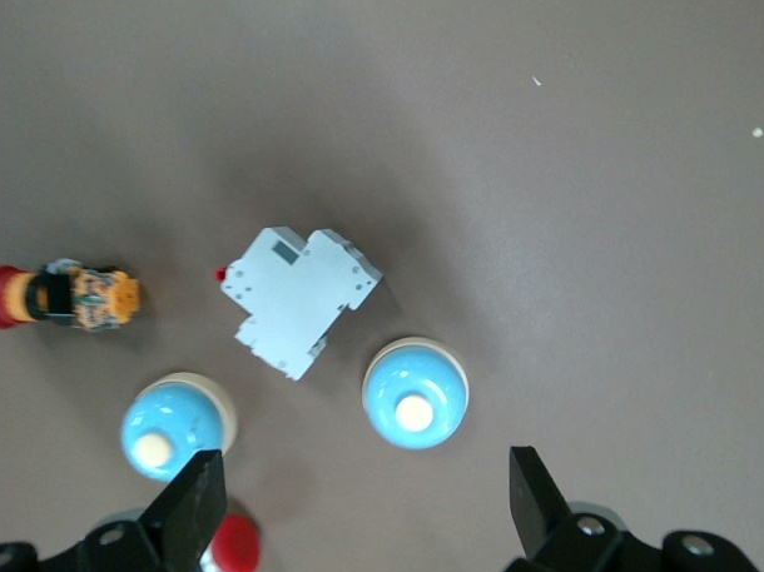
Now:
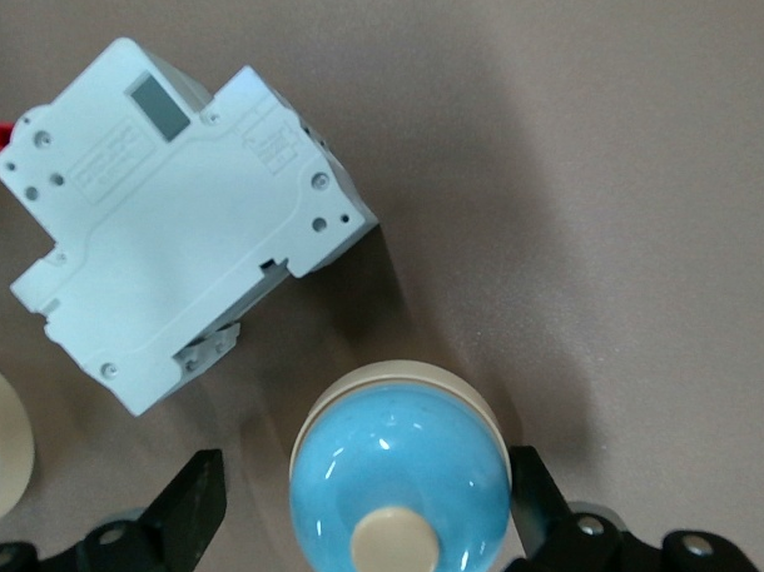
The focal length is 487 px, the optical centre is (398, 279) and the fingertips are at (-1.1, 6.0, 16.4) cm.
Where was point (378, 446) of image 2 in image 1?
[401, 375]
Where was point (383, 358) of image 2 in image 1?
[397, 337]
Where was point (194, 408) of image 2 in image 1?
[310, 379]
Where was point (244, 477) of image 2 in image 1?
[339, 404]
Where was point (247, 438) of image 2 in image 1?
[338, 387]
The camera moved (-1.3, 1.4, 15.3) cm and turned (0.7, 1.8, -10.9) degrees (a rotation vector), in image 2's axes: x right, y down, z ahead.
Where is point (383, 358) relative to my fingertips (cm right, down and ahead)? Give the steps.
In image 1: (397, 337)
Lens distortion: small, but the parallax is too slight for a reliable depth
Estimated depth ≈ 14.5 cm
Right of the camera = (x − centre x) × depth ÷ focal length = (383 − 398) × 14.5 ÷ 487 = -0.4 cm
Down from the camera = (y − centre y) × depth ÷ focal length = (358 − 279) × 14.5 ÷ 487 = 2.4 cm
From the fingertips = (right, down, depth) − fingertips = (-0.4, 2.4, 14.5) − (-1.1, 6.0, 16.4) = (0.7, -3.6, -1.9) cm
Is that point where the fingertips would close? no
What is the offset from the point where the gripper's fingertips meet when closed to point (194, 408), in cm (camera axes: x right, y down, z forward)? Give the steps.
In image 1: (310, 379)
Lens distortion: small
Corrected for the turn = (310, 379) rotated by (-0.7, -1.8, 10.9) degrees = (276, 366)
Shift in x = 276 − 194 = 82 px
Pixels from centre = 276 − 398 = -122 px
Depth = (focal length × move right − pixels from centre × move ahead) ÷ shift = (487 × (-1.3) − (-122) × 15.3) ÷ 82 = (-633.1 − (-1866.6)) ÷ 82 = 1233.5 ÷ 82 = 15.0 cm
Right of the camera = (x − centre x) × depth ÷ focal length = (194 − 398) × 15.0 ÷ 487 = -6.3 cm
Down from the camera = (y − centre y) × depth ÷ focal length = (408 − 279) × 15.0 ÷ 487 = 4.0 cm
From the fingertips = (right, down, depth) − fingertips = (-6.3, 4.0, 15.0) − (-1.1, 6.0, 16.4) = (-5.2, -2.0, -1.4) cm
Is that point where the fingertips would close? no
